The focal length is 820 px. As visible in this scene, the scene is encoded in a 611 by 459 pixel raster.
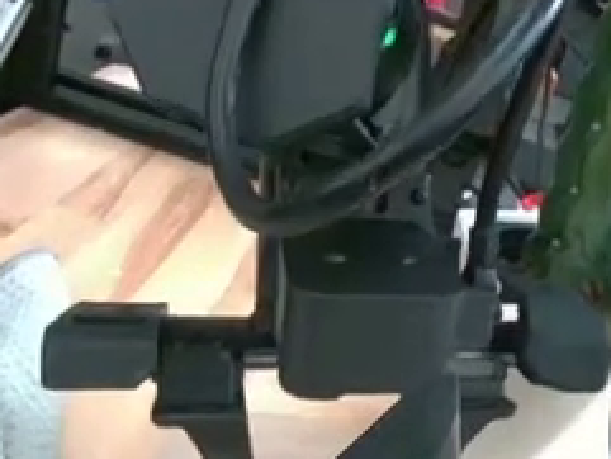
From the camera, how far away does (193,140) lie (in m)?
0.755

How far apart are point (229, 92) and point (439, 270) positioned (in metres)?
0.078

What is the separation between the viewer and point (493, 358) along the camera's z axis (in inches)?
10.64

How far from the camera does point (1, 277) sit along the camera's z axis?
1.616 feet

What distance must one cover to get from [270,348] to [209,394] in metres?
0.022

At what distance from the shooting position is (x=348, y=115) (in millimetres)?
184

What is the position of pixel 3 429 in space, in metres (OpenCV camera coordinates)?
(-0.121, 0.083, 0.366)

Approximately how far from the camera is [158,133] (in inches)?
30.07

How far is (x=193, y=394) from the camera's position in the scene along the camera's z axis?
0.251 m

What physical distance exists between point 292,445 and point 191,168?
1.225ft

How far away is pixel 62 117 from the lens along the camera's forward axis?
0.776 meters

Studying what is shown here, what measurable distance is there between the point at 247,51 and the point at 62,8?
61.4 cm

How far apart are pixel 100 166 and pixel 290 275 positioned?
0.508m

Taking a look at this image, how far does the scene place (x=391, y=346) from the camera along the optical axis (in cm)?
21.8

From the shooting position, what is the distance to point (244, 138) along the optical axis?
190 millimetres

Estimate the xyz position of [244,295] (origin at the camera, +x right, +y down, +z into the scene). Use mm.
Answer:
(-38, 45, 571)

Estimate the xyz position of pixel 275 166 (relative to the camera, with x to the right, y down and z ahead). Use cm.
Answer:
(-0.6, -1.5, 20.7)
